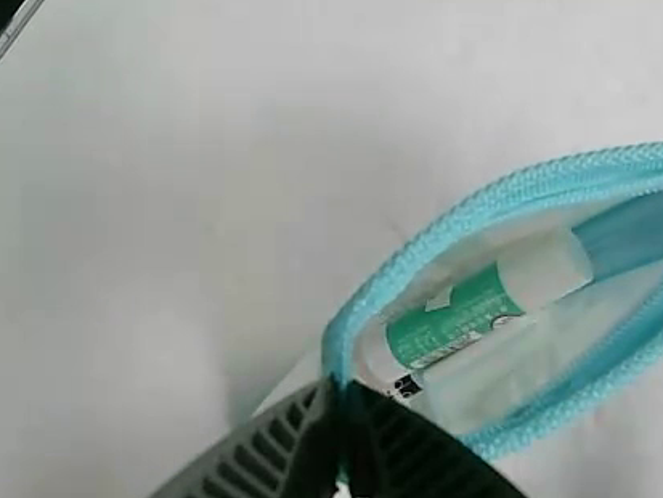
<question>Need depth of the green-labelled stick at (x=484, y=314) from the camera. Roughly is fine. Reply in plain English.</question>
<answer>I'd estimate 7 inches.</answer>
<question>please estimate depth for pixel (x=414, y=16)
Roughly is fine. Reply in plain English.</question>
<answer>It's 13 inches away.</answer>
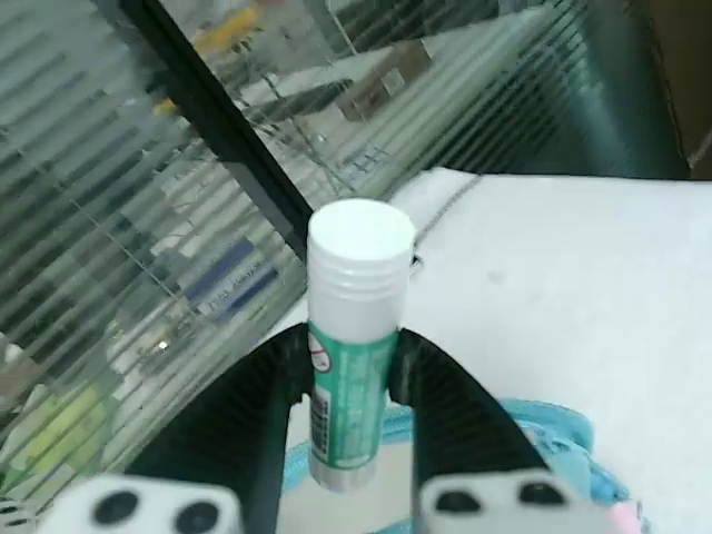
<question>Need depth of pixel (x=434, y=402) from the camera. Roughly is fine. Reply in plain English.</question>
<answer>I'd estimate 4 inches.</answer>
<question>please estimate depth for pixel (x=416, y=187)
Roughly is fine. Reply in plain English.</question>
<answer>It's 28 inches away.</answer>
